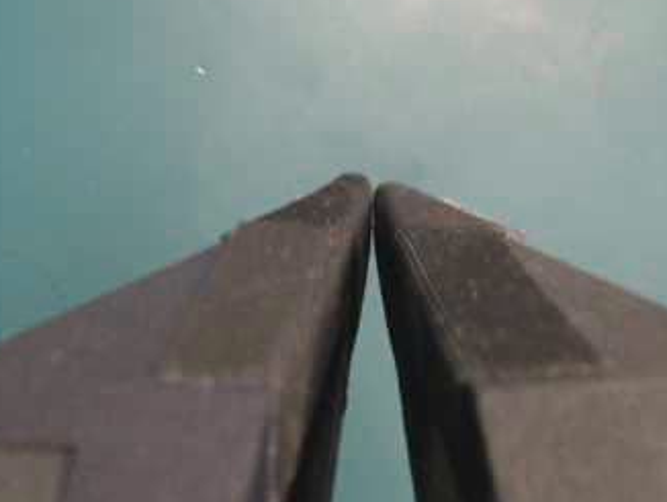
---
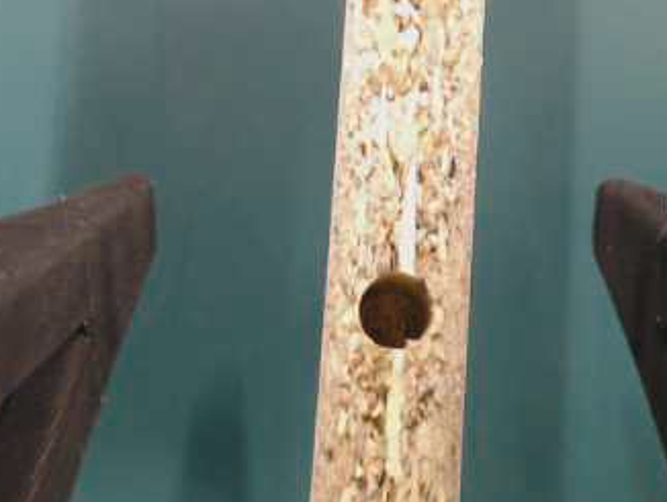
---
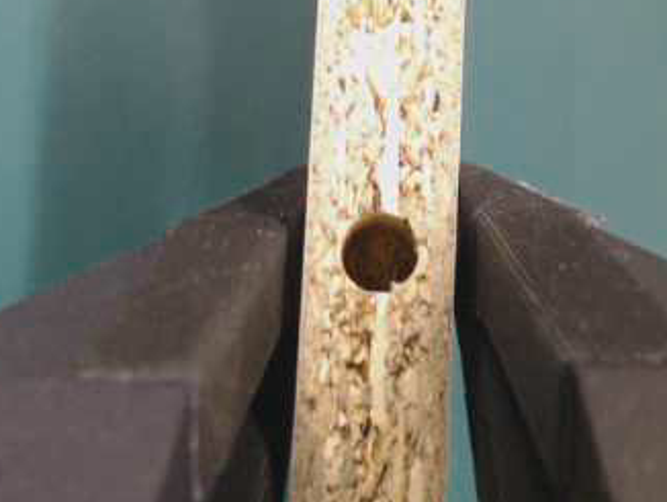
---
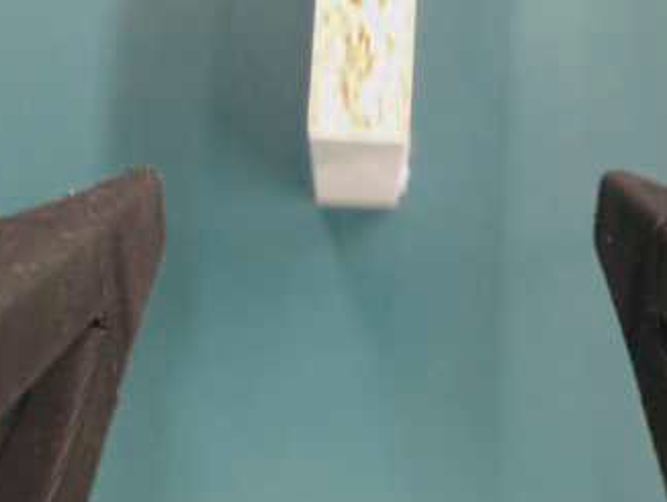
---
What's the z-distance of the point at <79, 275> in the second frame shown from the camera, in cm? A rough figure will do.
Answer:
13 cm.
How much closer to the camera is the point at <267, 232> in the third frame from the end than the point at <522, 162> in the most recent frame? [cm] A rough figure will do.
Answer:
6 cm.
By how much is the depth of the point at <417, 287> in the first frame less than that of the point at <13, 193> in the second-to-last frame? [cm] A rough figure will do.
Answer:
7 cm.
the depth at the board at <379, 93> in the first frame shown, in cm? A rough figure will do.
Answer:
24 cm.
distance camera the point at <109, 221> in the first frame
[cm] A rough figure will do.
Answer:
23 cm.
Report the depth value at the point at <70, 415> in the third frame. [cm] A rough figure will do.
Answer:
9 cm.
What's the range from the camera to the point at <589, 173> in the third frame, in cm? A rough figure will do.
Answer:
19 cm.
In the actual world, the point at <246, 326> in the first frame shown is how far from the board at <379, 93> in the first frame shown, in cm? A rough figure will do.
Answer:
14 cm.
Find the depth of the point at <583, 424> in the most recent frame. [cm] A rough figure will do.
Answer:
25 cm.
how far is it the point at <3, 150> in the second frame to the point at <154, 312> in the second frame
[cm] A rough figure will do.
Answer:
3 cm.
